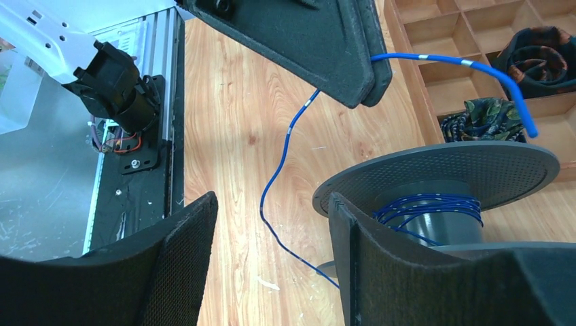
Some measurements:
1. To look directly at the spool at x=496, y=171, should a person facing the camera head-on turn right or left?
left
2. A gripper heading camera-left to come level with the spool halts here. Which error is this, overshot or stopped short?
overshot
